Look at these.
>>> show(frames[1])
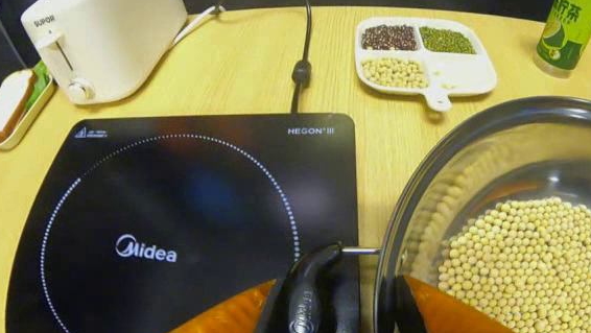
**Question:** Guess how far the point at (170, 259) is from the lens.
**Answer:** Roughly 18.5cm.

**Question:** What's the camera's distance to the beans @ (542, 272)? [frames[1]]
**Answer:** Roughly 16.1cm.

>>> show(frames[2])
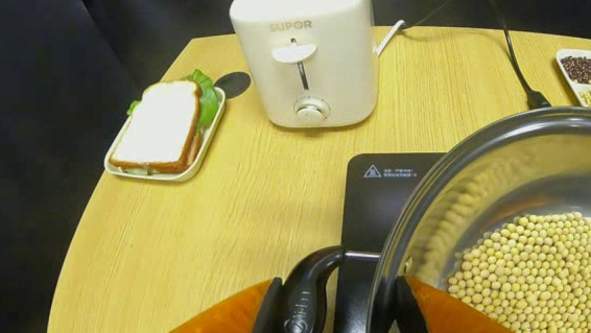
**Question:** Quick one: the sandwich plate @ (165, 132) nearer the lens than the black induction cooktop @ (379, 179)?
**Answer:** nope

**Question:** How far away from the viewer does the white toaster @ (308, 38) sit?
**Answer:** Around 23.8cm.

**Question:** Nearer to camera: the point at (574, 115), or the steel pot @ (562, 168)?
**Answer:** Closer: the point at (574, 115)

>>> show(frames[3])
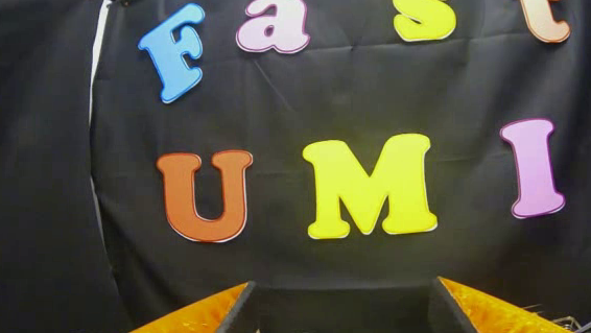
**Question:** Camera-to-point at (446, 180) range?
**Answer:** Estimated at 77.1cm.

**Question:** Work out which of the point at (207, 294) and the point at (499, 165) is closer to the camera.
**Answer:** The point at (499, 165) sits closer.

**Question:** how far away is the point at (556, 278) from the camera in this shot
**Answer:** Approximately 65.0cm.

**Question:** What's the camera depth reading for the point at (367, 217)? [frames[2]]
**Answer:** I'd say 22.5cm.

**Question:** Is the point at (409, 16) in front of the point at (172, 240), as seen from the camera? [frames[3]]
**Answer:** yep

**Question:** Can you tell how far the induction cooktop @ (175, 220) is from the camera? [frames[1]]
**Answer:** It's roughly 20.1cm from the lens.

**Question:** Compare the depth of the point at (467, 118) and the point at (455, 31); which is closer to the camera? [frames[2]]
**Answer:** It's the point at (467, 118).

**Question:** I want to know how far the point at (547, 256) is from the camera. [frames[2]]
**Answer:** Roughly 16.6cm from the viewpoint.

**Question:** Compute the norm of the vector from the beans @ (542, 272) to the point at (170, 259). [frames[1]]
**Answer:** Roughly 23.1cm in a straight line.

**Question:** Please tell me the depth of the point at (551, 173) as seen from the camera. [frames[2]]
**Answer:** It's roughly 17.5cm from the lens.

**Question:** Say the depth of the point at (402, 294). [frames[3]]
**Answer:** Depth: 78.1cm.

